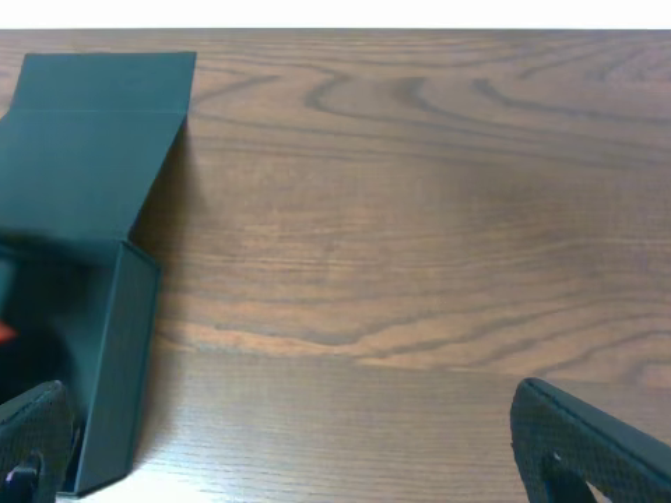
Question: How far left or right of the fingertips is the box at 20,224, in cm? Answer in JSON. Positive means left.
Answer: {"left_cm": 21.3}

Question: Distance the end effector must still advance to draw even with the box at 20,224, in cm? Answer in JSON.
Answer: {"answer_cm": 26.3}

